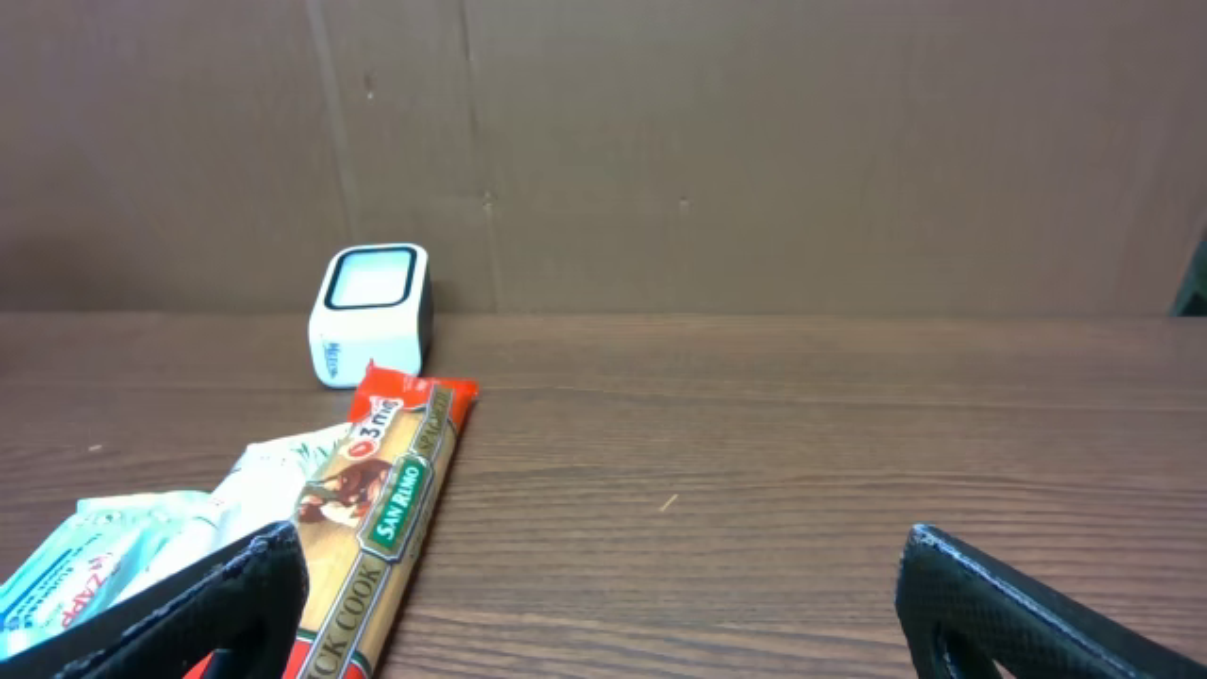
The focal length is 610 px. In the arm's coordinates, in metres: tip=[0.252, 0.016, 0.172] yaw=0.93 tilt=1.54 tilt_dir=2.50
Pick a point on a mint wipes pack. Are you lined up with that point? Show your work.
Mint wipes pack: pixel (65, 585)
Where the gripper would land if it went straight down: below the picture
Error right in the picture ≈ -0.262 m
Error up in the picture ≈ 0.138 m
Picture right, in the arm's axes = (cos(yaw), sin(yaw)) = (cos(0.93), sin(0.93)) = (0.598, 0.802)
Picture up, in the arm's axes = (-sin(yaw), cos(yaw)) = (-0.802, 0.598)
Move = error right × picture right + error up × picture up = -0.262 × (0.598, 0.802) + 0.138 × (-0.802, 0.598) = (-0.267, -0.128) m
Target = tip + move = (0.252, 0.016) + (-0.267, -0.128) = (-0.015, -0.112) m
Length of the move = √((-0.267)² + (-0.128)²) = 0.296 m
Lined up (within 0.02 m)? 0.296 ≥ 0.02, so no
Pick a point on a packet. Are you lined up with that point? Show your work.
Packet: pixel (366, 502)
Where the gripper would land if it went straight down: below the picture
Error right in the picture ≈ -0.131 m
Error up in the picture ≈ 0.187 m
Picture right, in the arm's axes = (cos(yaw), sin(yaw)) = (cos(0.93), sin(0.93)) = (0.598, 0.802)
Picture up, in the arm's axes = (-sin(yaw), cos(yaw)) = (-0.802, 0.598)
Move = error right × picture right + error up × picture up = -0.131 × (0.598, 0.802) + 0.187 × (-0.802, 0.598) = (-0.228, 0.007) m
Target = tip + move = (0.252, 0.016) + (-0.228, 0.007) = (0.024, 0.023) m
Length of the move = √((-0.228)² + 0.007²) = 0.228 m
Lined up (within 0.02 m)? 0.228 ≥ 0.02, so no
